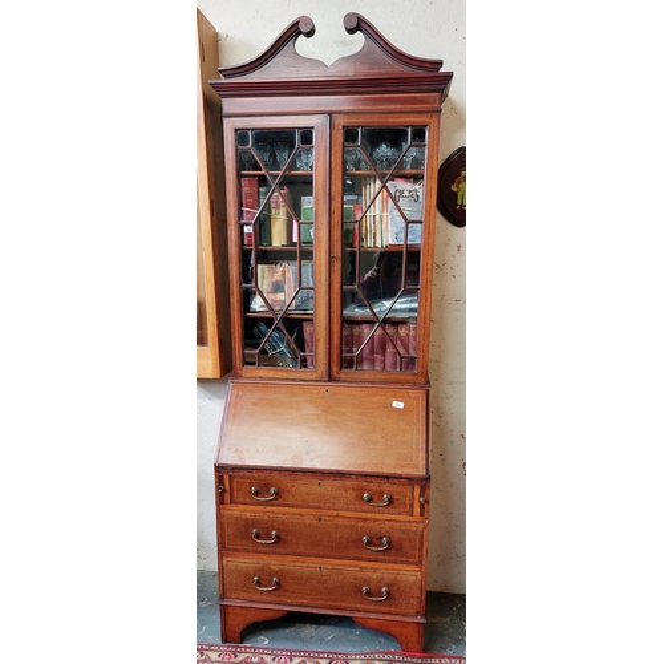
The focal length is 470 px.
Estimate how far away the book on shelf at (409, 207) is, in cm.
159.8
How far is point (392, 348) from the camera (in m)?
1.689
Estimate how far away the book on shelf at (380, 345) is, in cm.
169.7
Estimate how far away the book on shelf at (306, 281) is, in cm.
168.5
